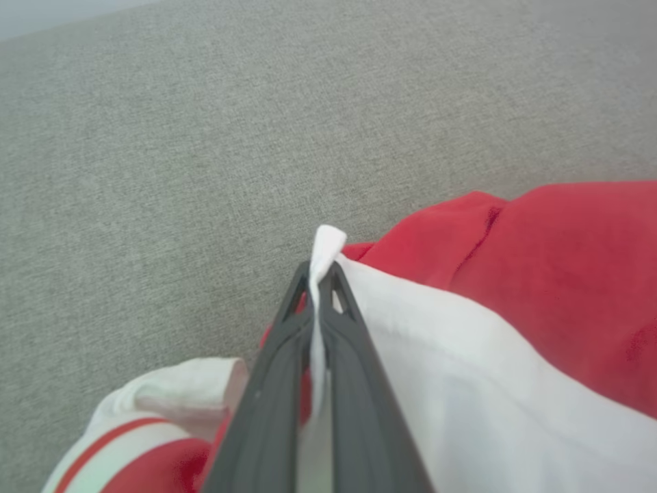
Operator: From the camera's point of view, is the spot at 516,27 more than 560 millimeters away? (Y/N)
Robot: N.
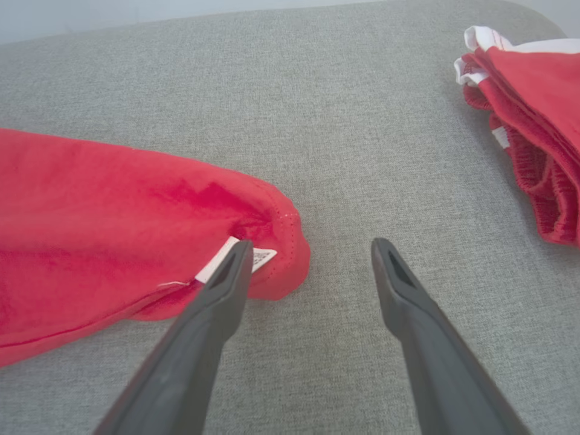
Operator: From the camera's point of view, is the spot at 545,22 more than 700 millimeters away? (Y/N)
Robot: N.
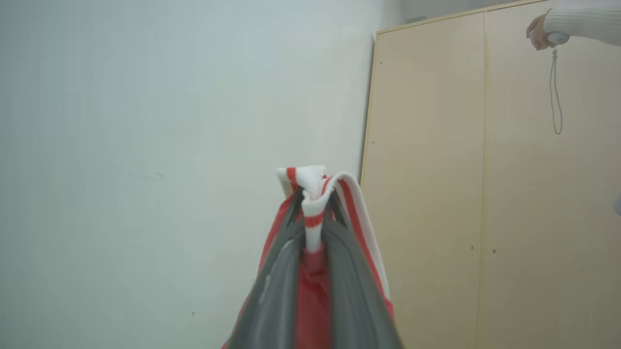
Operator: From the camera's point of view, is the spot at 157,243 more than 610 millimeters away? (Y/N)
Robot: N.
